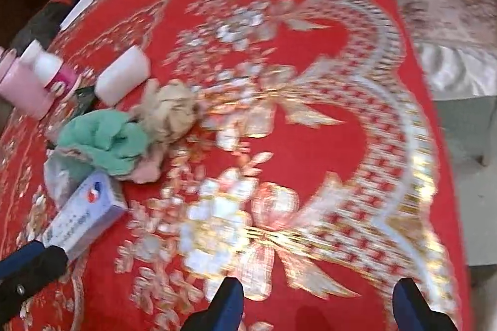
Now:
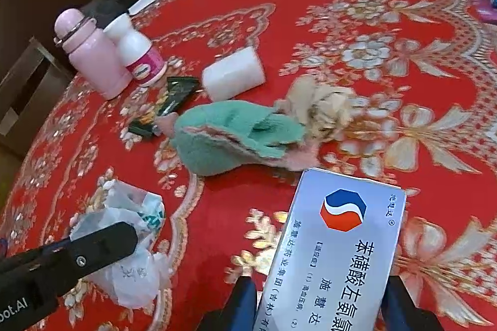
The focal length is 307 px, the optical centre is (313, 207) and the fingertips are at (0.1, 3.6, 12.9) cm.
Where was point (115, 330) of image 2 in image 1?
out of view
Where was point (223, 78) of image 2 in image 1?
[107, 84]
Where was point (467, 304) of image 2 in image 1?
[325, 273]
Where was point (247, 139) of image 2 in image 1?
[104, 154]
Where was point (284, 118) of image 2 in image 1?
[134, 127]
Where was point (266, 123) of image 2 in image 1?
[123, 133]
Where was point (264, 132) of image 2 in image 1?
[123, 141]
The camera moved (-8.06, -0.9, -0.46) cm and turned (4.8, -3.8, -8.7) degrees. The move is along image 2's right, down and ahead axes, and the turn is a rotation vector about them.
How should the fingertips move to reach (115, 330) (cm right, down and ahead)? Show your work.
In image 1: out of view, so can't triangulate
Depth ≈ 20.3 cm
Right of the camera ≈ -16.6 cm
Down from the camera ≈ 10.4 cm
From the fingertips = (right, down, depth) - fingertips = (-16.6, 10.4, 20.3) - (0.1, 3.6, 12.9) = (-16.7, 6.8, 7.4) cm
Between the fingers? no
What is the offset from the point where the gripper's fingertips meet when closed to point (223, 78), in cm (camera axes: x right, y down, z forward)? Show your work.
In image 1: (107, 84)
Lens distortion: too large to triangulate
Depth ≈ 26.6 cm
Right of the camera ≈ -8.6 cm
Down from the camera ≈ -12.4 cm
From the fingertips = (right, down, depth) - fingertips = (-8.6, -12.4, 26.6) - (0.1, 3.6, 12.9) = (-8.7, -16.0, 13.7) cm
Between the fingers? no
